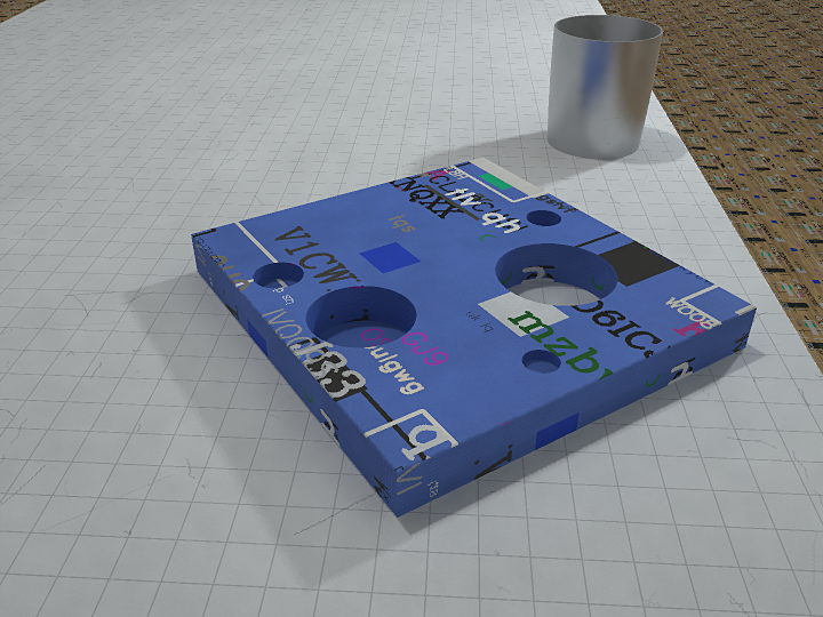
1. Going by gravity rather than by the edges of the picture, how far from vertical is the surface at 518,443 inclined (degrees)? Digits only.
0
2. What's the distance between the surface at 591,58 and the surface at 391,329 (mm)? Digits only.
232
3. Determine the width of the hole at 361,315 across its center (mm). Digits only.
44
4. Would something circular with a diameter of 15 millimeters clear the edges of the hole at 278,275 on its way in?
Yes
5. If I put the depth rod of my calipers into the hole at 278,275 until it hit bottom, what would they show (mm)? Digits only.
8
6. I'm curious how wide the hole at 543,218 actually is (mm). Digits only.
17
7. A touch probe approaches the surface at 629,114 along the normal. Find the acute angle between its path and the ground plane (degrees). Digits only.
3
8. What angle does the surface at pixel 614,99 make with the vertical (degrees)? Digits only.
2
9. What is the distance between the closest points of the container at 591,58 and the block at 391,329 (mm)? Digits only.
78
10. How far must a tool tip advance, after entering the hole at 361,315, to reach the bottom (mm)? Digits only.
18
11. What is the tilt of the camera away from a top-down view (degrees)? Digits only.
57
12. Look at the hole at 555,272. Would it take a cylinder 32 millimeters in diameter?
Yes
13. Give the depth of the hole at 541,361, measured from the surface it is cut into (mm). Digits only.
5
